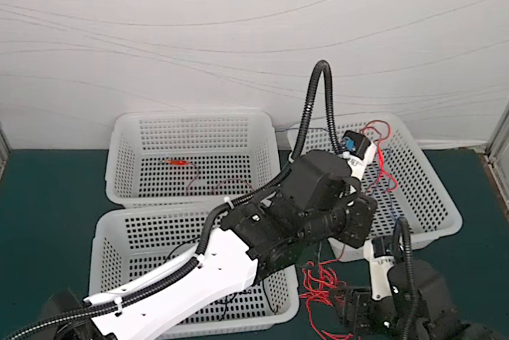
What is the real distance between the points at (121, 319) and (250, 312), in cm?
51.8
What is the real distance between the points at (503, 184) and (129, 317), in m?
1.090
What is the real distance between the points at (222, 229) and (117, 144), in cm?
63.1
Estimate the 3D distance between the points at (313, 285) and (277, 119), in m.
0.459
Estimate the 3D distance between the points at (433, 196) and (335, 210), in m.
0.469
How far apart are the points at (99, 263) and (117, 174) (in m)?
0.226
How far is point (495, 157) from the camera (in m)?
1.281
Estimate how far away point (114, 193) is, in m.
1.039
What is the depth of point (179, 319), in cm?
51.4
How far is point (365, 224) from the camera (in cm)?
68.0
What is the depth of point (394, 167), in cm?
117.6
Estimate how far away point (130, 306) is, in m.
0.484
